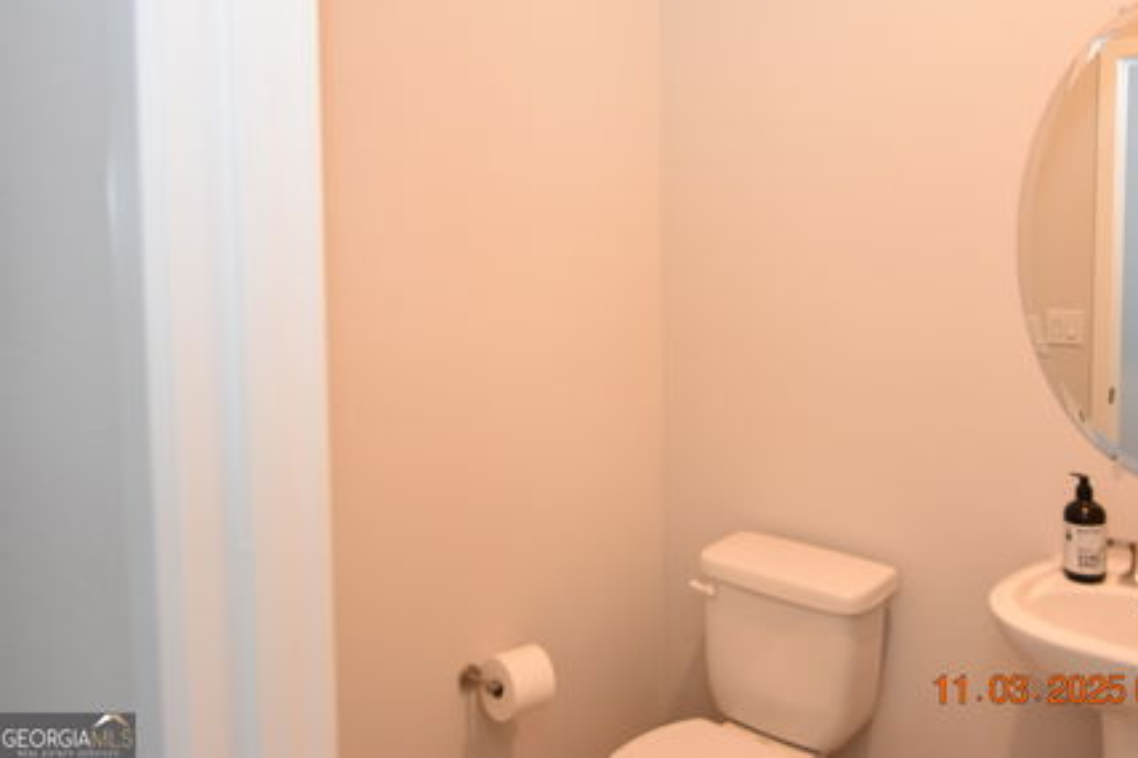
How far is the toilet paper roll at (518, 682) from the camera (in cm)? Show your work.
Endpoints: (518, 645), (518, 716)
True size ~ 15.6 cm
Size in pixels = 716 - 645 = 71 px
Focal length ~ 910 px
Distance = focal length * true size / size in pixels = 910 * 15.6 / 71 = 199.9 cm
